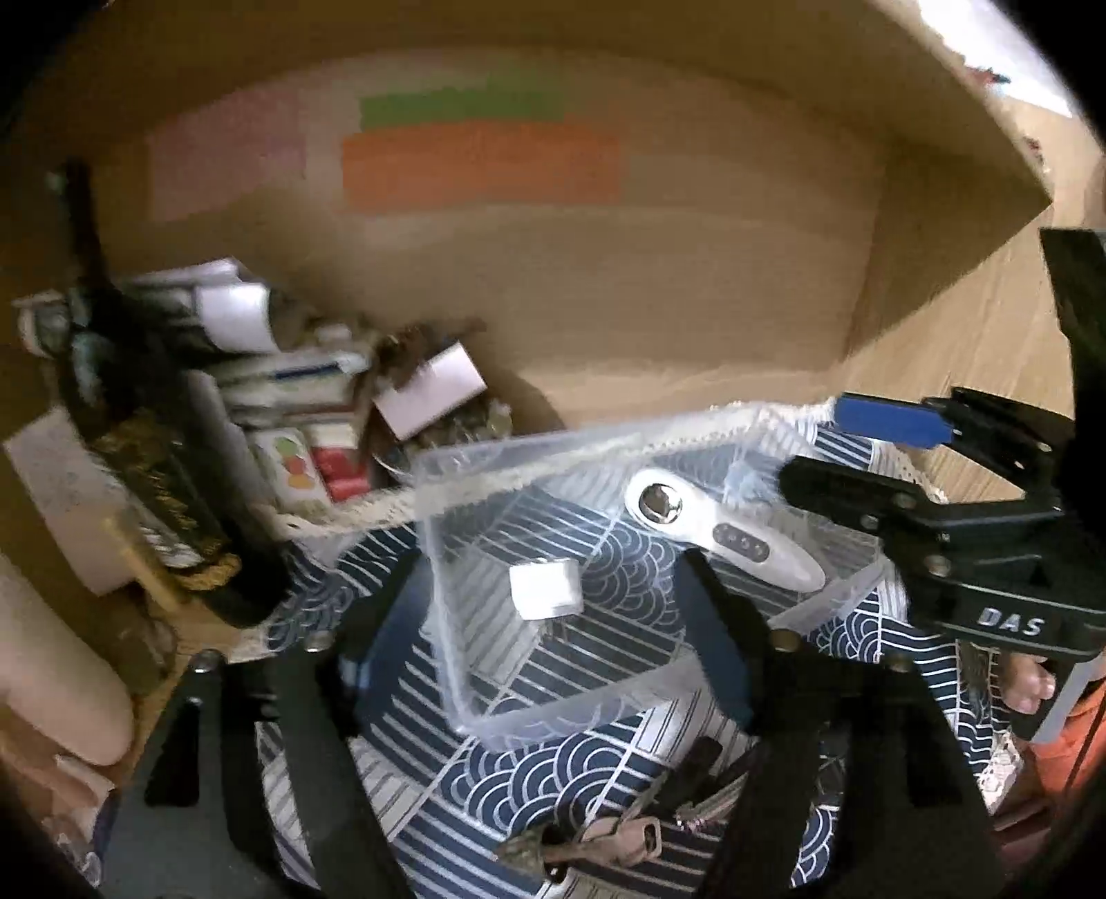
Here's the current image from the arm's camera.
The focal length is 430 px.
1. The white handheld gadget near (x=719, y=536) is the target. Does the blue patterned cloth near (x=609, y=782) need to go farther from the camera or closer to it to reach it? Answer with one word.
Farther.
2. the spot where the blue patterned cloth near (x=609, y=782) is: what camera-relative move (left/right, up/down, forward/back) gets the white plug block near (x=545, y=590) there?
3.2 cm right / 9.0 cm down / 5.3 cm back.
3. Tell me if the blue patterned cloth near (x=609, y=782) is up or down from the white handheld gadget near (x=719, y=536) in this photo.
Down.
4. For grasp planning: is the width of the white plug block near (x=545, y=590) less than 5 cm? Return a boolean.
True
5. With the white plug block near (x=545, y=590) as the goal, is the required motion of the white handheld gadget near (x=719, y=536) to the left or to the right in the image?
Left.
